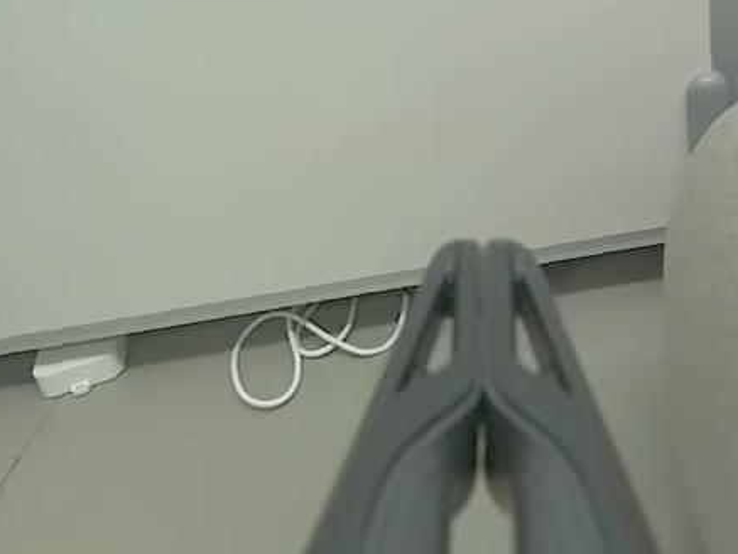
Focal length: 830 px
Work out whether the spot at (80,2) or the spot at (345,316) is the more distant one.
spot at (345,316)
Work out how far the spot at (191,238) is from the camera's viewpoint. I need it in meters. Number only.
0.876
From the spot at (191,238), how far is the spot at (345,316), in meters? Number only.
0.204
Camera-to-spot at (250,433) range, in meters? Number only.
0.860
